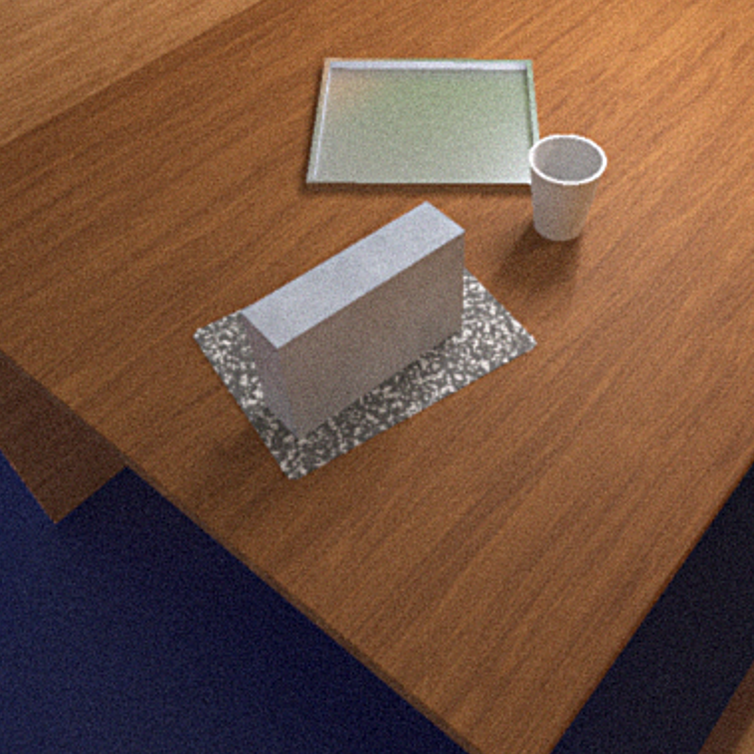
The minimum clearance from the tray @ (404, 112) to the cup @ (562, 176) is 2.6 cm.
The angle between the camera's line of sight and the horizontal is 52°.
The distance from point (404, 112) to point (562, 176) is 26.9 cm.
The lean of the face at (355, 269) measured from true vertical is 90°.
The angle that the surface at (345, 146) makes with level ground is 0°.
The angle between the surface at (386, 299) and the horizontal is 90°.
